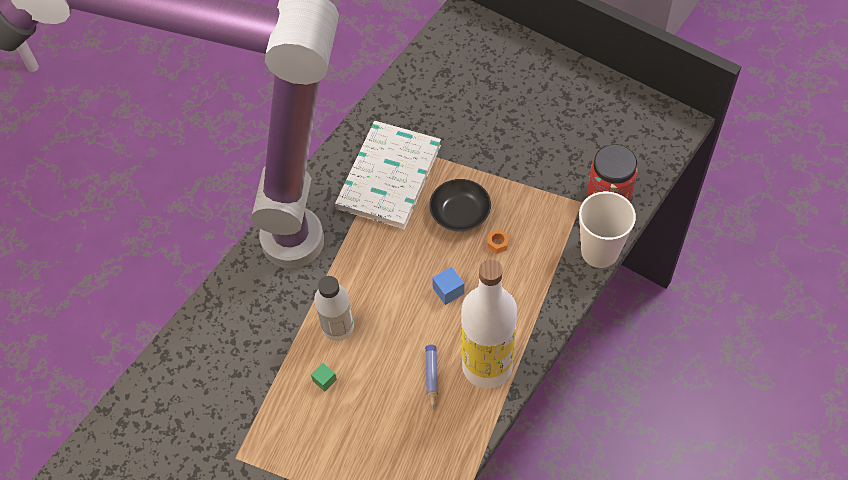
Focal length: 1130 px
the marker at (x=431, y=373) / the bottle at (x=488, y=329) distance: 0.20 meters
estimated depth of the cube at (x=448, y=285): 1.74 meters
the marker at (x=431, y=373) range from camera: 1.68 meters
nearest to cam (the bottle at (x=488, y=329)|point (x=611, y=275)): the bottle at (x=488, y=329)
